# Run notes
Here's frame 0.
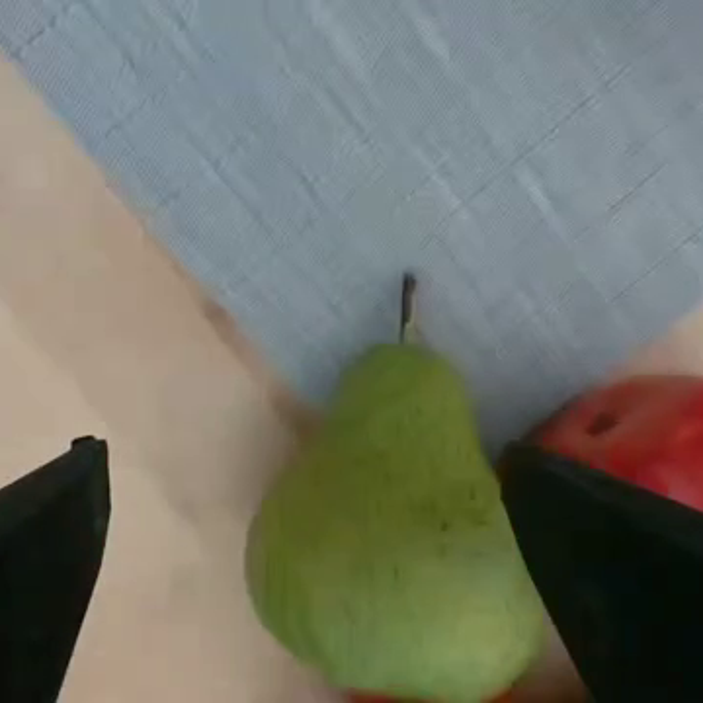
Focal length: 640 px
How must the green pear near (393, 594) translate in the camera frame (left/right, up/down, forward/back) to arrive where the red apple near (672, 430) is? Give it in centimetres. right: 8 centimeters, then up: 3 centimeters, then forward: 2 centimeters
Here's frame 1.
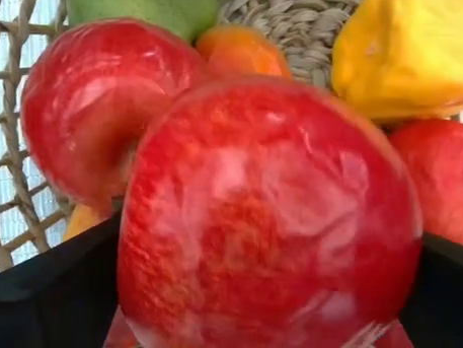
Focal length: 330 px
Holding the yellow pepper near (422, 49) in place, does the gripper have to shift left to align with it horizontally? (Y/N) N
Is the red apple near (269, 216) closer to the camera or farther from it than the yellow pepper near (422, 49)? closer
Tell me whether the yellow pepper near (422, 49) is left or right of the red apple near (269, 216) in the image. right
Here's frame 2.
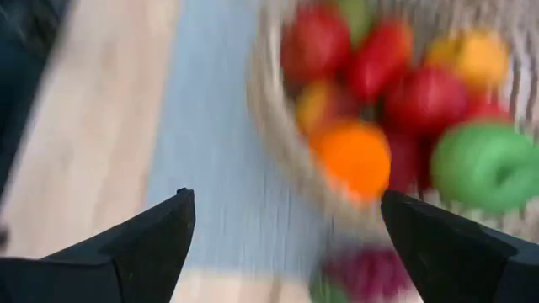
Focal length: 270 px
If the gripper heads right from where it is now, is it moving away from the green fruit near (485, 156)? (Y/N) N
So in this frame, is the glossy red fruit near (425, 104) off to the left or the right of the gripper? right
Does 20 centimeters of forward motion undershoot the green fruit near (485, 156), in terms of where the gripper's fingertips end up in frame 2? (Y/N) N
